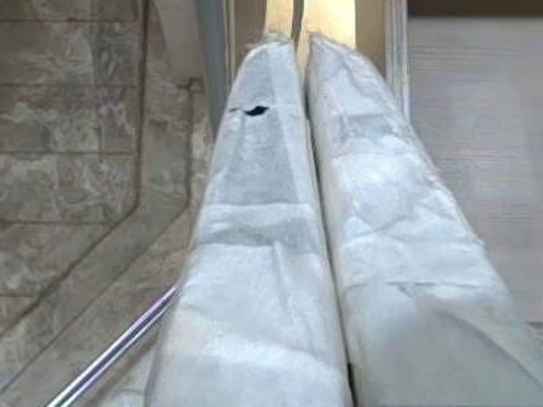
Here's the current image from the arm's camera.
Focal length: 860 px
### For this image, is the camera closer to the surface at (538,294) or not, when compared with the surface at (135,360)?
Yes.

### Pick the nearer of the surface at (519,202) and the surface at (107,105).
The surface at (519,202).

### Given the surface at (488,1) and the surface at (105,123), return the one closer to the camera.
The surface at (488,1).

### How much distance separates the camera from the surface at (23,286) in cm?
95.4 centimeters.

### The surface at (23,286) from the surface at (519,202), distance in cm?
53.7 centimeters.

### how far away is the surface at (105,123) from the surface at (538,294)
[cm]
51.1 centimeters.

